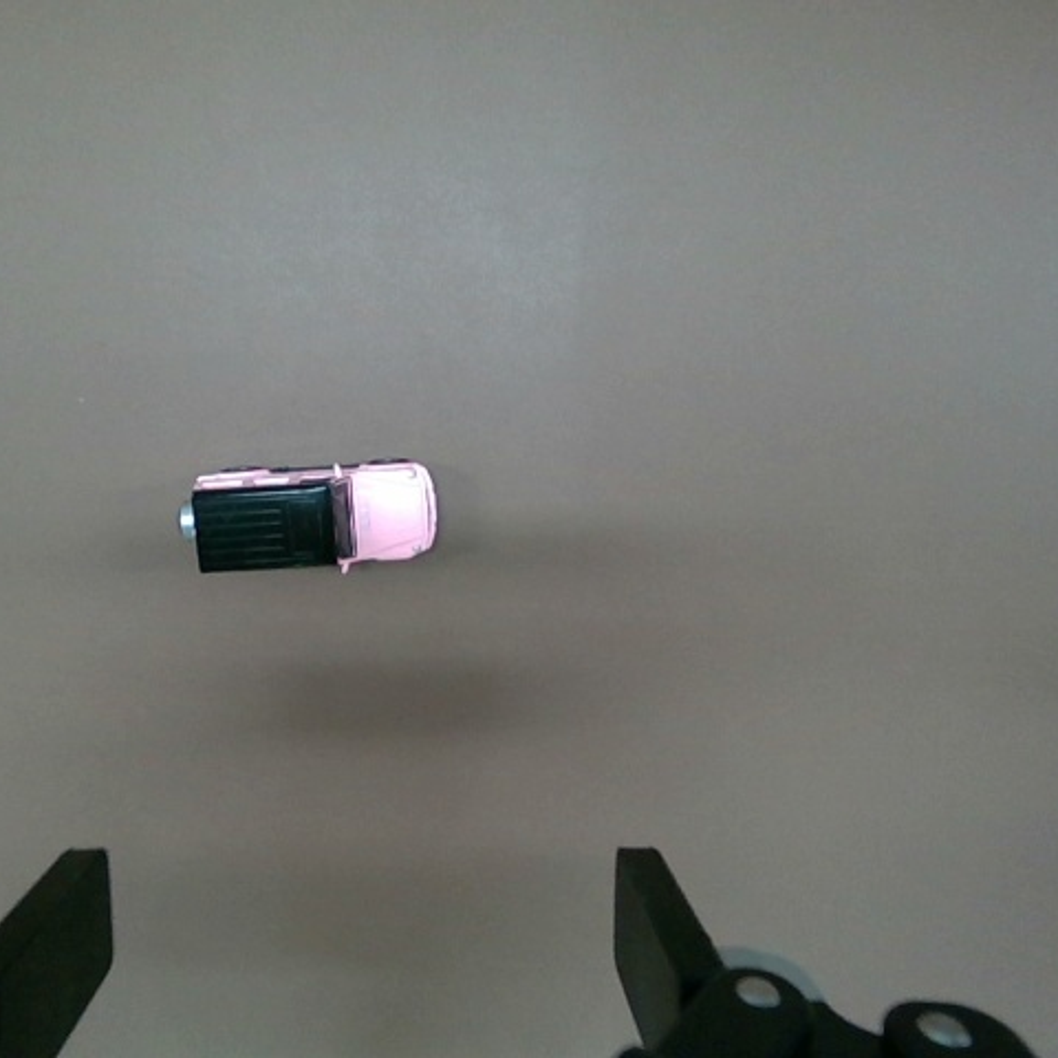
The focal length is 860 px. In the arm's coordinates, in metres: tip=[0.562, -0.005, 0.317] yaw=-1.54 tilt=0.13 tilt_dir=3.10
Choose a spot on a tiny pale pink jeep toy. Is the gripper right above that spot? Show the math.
Tiny pale pink jeep toy: at (364, 512)
Going straight down, the gripper lands at: (404, 537)
Offset right in the picture ≈ -0.021 m
Offset up in the picture ≈ 0.015 m
Picture right, in the arm's axes = (cos(yaw), sin(yaw)) = (cos(-1.54), sin(-1.54)) = (0.031, -1.000)
Picture up, in the arm's axes = (-sin(yaw), cos(yaw)) = (1.000, 0.031)
Move = offset right × picture right + offset up × picture up = -0.021 × (0.031, -1.000) + 0.015 × (1.000, 0.031) = (0.014, 0.021) m
Target = tip + move = (0.562, -0.005) + (0.014, 0.021) = (0.576, 0.016) m
Distance to move = √(0.014² + 0.021²) = 0.025 m
Lined up (within 0.02 m)? 0.025 ≥ 0.02, so no
